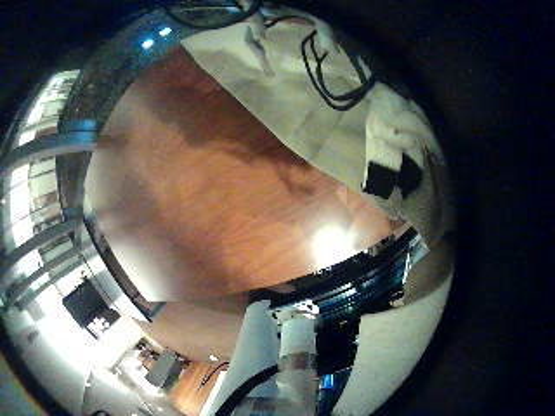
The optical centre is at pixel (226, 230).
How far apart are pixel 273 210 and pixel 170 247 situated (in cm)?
23.0

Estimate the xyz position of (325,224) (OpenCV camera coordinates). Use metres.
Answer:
(0.150, -0.009, 0.166)

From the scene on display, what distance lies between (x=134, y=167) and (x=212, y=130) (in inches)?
7.94

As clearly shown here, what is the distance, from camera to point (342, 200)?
145mm

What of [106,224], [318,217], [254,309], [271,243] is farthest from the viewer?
[254,309]

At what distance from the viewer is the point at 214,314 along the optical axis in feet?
5.08

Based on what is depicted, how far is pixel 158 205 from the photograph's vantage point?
0.25 m

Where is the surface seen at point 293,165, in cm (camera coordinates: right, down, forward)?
(9.4, -9.0, 15.4)

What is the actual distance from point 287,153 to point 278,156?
1.3 centimetres

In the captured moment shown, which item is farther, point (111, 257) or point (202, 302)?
point (111, 257)

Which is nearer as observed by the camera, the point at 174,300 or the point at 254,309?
the point at 174,300

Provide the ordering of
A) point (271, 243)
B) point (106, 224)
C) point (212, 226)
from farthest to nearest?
1. point (106, 224)
2. point (212, 226)
3. point (271, 243)

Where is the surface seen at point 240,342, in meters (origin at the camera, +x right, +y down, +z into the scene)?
(0.115, 0.881, 0.816)

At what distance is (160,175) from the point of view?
0.23m

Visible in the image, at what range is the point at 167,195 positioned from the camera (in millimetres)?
236

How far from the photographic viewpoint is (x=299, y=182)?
16.0 cm

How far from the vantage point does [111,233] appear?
1.231 ft

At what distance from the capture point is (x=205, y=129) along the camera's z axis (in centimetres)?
17.0

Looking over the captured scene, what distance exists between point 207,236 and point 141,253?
0.24m

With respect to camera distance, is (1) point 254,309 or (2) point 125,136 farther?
(1) point 254,309

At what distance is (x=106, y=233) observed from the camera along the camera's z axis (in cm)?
39.4

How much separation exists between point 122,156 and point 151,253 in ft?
0.88

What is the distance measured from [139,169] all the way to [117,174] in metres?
0.11
